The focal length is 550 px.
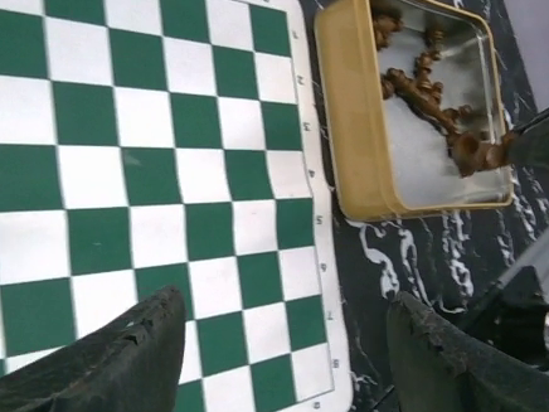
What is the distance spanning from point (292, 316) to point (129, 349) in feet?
0.998

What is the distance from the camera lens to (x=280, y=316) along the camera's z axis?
0.385 meters

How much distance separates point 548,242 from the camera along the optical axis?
2.171ft

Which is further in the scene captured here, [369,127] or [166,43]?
[369,127]

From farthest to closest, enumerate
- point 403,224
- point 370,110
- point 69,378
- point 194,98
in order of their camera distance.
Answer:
point 403,224 > point 370,110 > point 194,98 > point 69,378

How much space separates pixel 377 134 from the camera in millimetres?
402

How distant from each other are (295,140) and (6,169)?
0.674 ft

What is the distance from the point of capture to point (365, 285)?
44.7 cm

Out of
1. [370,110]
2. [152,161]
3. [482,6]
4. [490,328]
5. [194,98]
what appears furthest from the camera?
[482,6]

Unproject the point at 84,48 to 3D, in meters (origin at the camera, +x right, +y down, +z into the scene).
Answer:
(-0.110, -0.092, 0.326)

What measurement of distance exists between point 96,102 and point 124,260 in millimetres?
93

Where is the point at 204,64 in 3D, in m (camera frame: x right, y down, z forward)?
(-0.047, -0.096, 0.378)

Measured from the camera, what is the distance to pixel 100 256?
12.29 inches

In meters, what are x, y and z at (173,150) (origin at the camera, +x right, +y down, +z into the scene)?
(-0.064, -0.035, 0.352)

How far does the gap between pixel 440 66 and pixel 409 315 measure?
0.486 m

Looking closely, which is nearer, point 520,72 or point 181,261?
point 181,261

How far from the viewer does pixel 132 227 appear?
1.071ft

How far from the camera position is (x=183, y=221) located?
34.8 cm

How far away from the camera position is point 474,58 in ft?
1.761

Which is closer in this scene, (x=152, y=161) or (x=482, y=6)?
(x=152, y=161)

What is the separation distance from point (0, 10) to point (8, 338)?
0.570 ft

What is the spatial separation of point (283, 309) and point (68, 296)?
0.497ft

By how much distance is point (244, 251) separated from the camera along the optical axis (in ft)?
1.228
